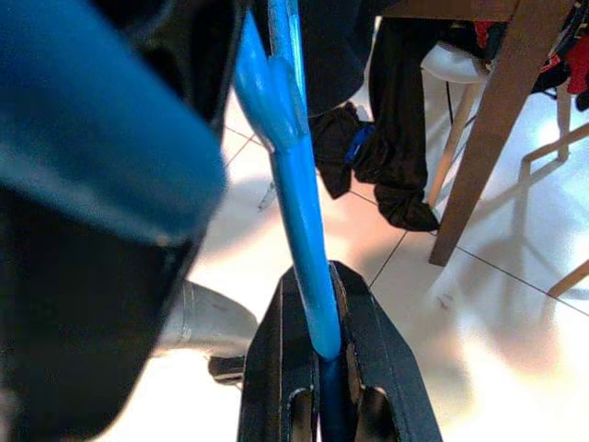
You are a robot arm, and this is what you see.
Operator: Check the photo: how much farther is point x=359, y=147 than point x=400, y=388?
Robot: 913 millimetres
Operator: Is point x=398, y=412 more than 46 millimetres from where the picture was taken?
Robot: yep
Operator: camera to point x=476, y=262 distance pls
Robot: 882 millimetres
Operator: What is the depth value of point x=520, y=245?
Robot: 877 millimetres
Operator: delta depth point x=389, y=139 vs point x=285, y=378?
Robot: 799 millimetres
